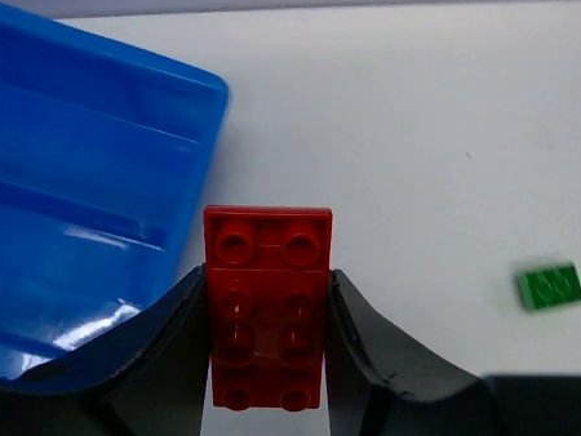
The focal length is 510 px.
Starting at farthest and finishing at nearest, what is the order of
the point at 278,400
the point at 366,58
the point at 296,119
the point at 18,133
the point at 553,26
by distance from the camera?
the point at 553,26 → the point at 366,58 → the point at 296,119 → the point at 18,133 → the point at 278,400

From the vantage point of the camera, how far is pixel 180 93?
300 mm

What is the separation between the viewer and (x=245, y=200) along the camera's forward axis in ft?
1.20

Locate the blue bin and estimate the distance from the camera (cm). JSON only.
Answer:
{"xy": [45, 27], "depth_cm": 27.9}

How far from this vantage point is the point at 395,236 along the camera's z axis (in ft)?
1.25

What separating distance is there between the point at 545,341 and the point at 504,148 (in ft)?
0.52

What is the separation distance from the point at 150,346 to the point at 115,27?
35.0cm

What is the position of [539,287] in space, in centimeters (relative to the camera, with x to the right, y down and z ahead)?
(18.7, 5.2, 37.8)

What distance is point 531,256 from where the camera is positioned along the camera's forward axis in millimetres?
403

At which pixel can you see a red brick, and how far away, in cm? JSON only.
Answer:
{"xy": [267, 307], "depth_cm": 13.2}

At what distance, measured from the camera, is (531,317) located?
0.39 m

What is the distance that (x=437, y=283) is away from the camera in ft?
1.24

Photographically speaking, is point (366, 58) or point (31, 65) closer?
point (31, 65)

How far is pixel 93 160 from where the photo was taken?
0.34 meters

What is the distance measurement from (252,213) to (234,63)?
294 millimetres

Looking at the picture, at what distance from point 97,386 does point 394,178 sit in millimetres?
352

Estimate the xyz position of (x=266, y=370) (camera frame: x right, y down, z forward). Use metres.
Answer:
(-0.007, 0.042, 0.138)

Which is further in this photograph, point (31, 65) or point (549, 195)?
point (549, 195)

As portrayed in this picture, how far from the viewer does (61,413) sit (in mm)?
50
